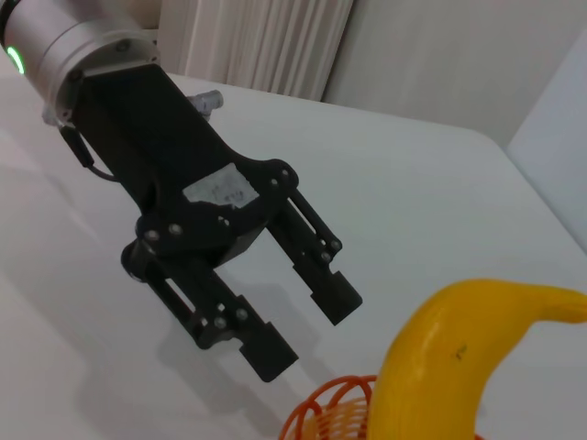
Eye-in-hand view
Is the spot at x=278, y=364 less than 20 inches from the camera?
yes

Depth comparison between the spot at x=71, y=298 and the spot at x=324, y=71: which is farther?
the spot at x=324, y=71

Need depth of the spot at x=13, y=263 from the camera.
12.7 inches

hey which is further back, the spot at x=466, y=86 or the spot at x=9, y=295
the spot at x=466, y=86

Estimate the distance that separates the spot at x=324, y=71 and the spot at x=71, y=298.
56.7 inches

How far away does the spot at x=204, y=402 sit from the point where this was shot?
11.3 inches

Not the pixel distance, the real one: how far is the spot at x=9, y=295 from the spot at x=466, y=86?
34.8 inches

